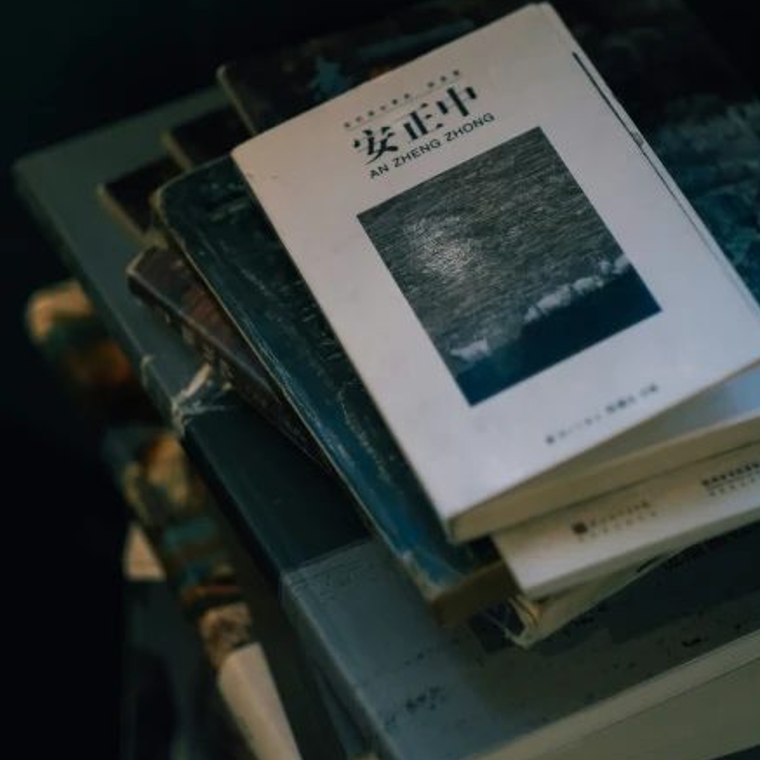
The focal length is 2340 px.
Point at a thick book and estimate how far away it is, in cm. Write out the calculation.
Location: (505, 272)
Edges: (369, 84), (656, 470)
Apparent size = √((656 − 369)² + (470 − 84)²) = 481 px
Physical size ≈ 18.0 cm
Depth = focal length × physical size / apparent size = 2340 × 18.0 / 481 = 87.6 cm
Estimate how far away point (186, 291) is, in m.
0.958
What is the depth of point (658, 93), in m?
0.989
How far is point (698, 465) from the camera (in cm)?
84.7
